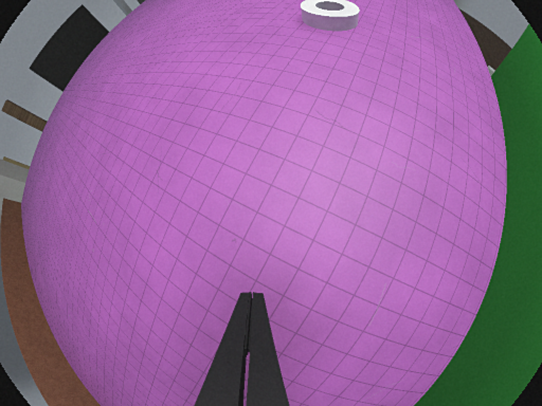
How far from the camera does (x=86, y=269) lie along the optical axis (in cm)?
14.6

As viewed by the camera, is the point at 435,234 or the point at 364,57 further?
the point at 364,57

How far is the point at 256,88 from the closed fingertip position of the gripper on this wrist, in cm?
14.8

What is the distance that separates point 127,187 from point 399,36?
32.3 centimetres

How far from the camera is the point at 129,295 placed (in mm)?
127

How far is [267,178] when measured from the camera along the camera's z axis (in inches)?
4.79

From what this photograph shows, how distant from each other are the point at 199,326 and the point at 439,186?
192mm

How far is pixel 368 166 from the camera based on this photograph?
0.111 metres

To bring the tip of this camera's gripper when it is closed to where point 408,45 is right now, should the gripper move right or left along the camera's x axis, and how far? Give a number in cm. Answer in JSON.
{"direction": "right", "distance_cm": 15.4}

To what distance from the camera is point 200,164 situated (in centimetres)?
13.3

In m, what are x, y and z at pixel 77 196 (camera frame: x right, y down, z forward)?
(-0.258, -0.009, 0.170)

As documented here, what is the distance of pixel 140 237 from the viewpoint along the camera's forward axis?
0.439ft

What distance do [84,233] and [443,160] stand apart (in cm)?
35.5

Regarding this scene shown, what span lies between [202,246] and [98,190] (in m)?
0.157

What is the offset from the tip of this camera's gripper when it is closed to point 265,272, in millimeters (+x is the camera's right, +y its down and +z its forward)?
(7, -10, 12)

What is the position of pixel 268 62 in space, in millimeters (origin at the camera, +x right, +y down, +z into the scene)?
(-2, -124, 142)

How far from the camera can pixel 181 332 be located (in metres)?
0.113

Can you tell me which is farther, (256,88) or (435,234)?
(256,88)

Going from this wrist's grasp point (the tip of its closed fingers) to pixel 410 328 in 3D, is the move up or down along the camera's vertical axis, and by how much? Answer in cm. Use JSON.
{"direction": "down", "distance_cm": 2.9}

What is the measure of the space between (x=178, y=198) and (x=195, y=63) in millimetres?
150

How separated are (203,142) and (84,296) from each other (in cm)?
24.0

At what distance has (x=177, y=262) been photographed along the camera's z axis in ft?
0.404

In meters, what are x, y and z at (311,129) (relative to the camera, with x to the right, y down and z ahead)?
(0.027, -0.049, 0.122)

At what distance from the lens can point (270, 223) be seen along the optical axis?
116 millimetres
